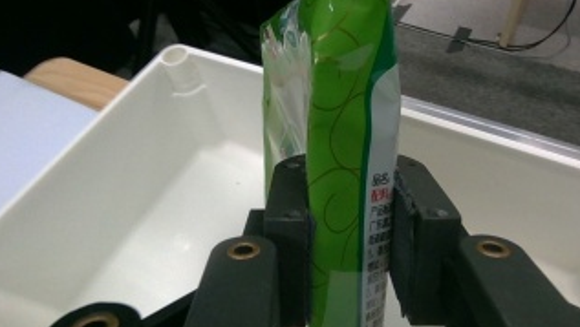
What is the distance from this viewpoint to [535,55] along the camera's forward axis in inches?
47.22

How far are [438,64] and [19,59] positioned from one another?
3.916ft

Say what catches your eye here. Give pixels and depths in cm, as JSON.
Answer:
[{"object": "white tray", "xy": [121, 223], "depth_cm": 26.8}, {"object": "green packet", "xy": [344, 123], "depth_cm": 7.7}]

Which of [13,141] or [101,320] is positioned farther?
[13,141]

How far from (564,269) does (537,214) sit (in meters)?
0.045

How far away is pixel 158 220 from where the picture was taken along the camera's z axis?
0.284m

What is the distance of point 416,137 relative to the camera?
202 mm

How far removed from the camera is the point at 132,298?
0.834 ft

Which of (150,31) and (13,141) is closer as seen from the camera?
(13,141)

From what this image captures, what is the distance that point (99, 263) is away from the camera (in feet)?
0.856

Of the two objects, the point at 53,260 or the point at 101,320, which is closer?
the point at 101,320

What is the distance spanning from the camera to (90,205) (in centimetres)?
24.5

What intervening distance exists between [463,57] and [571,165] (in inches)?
48.15

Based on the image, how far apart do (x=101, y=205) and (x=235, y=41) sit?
4.082ft

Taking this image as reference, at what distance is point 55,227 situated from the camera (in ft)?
0.752

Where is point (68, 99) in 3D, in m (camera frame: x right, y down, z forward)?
(-0.203, -0.059, 0.386)

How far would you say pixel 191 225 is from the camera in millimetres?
277

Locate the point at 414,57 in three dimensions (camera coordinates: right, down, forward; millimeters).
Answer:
(414, -351, 1295)
